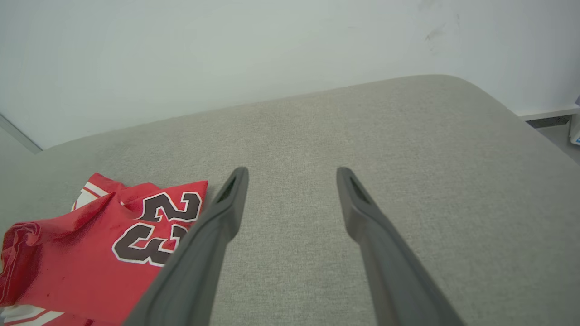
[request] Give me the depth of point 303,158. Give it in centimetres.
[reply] approximately 30.7 centimetres
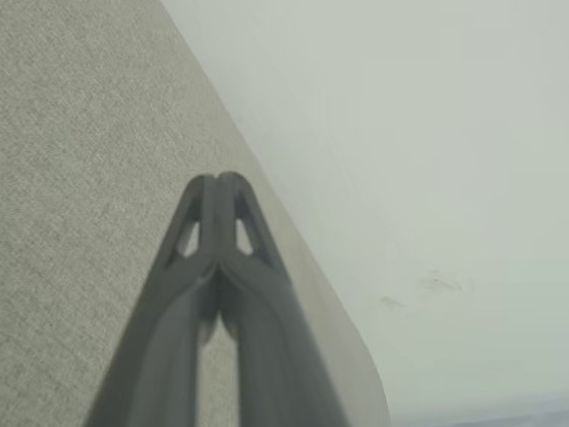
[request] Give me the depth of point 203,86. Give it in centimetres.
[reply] approximately 41.5 centimetres
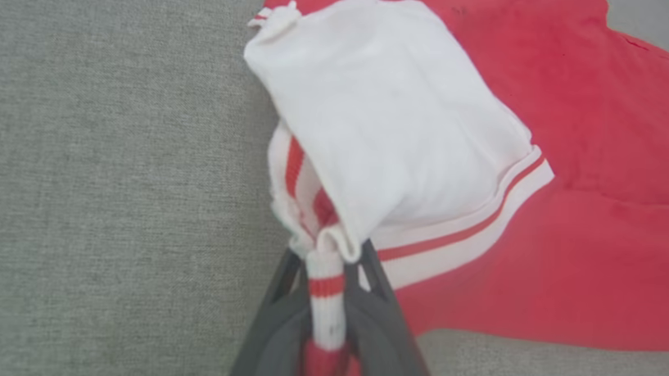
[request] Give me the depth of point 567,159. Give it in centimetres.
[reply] approximately 24.2 centimetres
